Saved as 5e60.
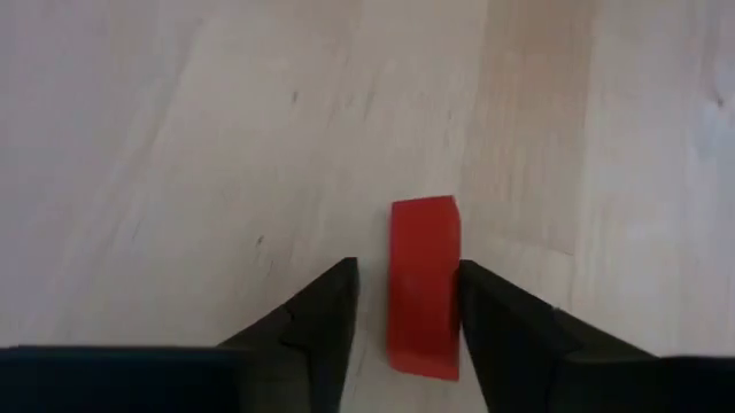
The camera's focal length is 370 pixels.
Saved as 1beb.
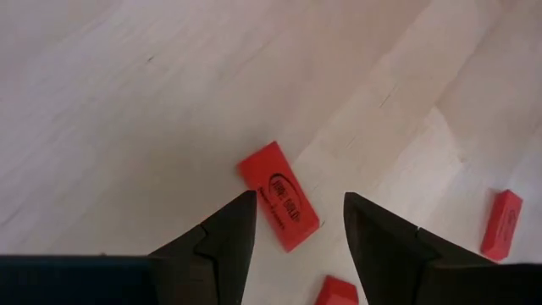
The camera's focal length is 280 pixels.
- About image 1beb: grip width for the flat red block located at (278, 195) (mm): 19
